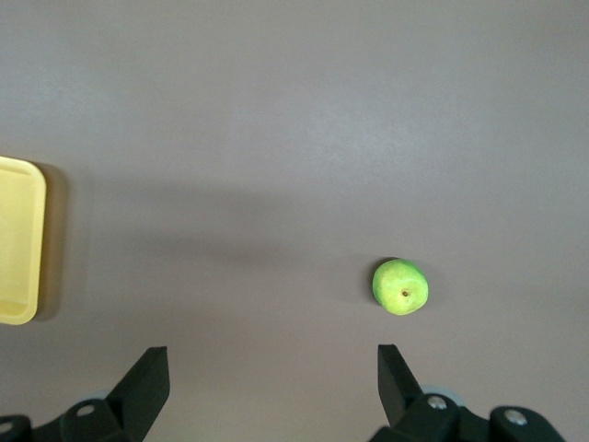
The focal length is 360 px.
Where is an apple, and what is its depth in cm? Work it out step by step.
Location: (400, 286)
Edges: (378, 266), (420, 308)
Apparent span = √((420 - 378)² + (308 - 266)²) = 59 px
True span ≈ 8.4 cm
Depth = focal length × true span / apparent span = 360 × 8.4 / 59 = 51.3 cm
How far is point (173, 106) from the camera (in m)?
0.534
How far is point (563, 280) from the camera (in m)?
0.571
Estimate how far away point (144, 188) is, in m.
0.555
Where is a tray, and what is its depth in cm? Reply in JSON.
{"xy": [18, 241], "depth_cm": 56.6}
